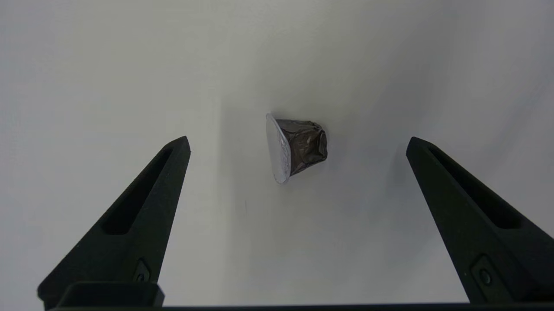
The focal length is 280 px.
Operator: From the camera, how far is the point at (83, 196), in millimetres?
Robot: From where the picture was taken, the point at (83, 196) is about 213 millimeters away.
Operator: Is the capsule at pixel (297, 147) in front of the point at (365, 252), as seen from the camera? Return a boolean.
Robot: true
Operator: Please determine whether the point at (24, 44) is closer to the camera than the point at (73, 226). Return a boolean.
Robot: true
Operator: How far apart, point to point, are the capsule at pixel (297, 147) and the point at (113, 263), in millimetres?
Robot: The point at (113, 263) lies at a distance from the capsule at pixel (297, 147) of about 90 millimeters.
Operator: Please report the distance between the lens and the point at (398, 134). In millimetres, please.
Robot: The picture puts the point at (398, 134) at a depth of 141 millimeters.
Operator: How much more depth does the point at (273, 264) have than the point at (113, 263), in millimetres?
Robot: Compared with the point at (113, 263), the point at (273, 264) is farther from the lens by 144 millimeters.
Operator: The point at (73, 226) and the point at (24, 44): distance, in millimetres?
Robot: Measured point to point, the point at (73, 226) and the point at (24, 44) are 148 millimeters apart.
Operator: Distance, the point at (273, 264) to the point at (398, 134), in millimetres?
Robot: The actual distance between the point at (273, 264) and the point at (398, 134) is close to 131 millimeters.
